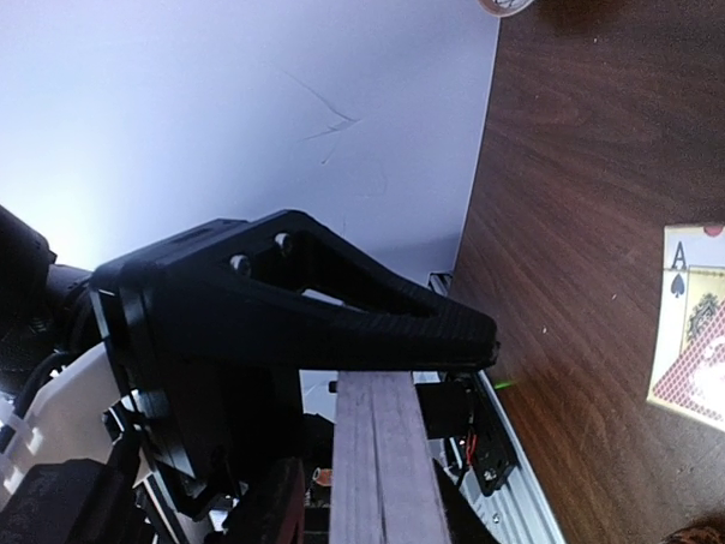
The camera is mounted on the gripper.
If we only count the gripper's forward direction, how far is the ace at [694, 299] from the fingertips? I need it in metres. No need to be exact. about 0.06 metres
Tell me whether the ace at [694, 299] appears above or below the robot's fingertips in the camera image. above
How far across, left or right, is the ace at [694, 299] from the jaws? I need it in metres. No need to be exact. right by 0.16 metres
